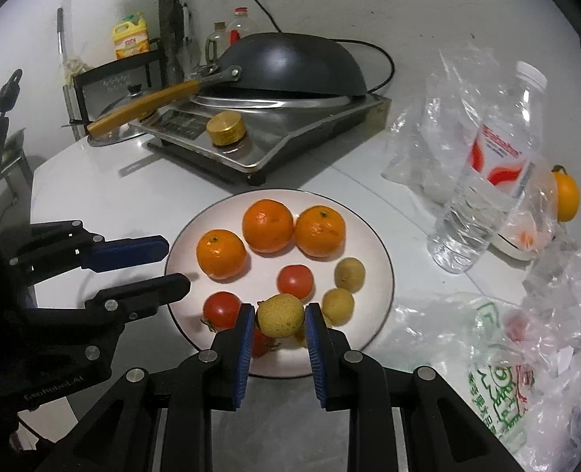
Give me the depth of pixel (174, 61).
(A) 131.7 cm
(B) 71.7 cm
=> (B) 71.7 cm
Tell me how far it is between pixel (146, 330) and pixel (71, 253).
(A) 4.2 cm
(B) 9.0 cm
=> (B) 9.0 cm
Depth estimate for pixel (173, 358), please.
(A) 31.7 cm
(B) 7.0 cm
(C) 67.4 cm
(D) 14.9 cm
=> (D) 14.9 cm
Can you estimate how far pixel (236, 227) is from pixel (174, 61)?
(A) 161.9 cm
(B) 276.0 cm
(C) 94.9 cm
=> (C) 94.9 cm
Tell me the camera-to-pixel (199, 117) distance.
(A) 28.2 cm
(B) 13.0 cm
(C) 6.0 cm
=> (A) 28.2 cm
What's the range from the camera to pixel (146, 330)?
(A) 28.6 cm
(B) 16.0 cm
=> (B) 16.0 cm
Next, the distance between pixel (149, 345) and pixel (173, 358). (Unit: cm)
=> 2.3 cm
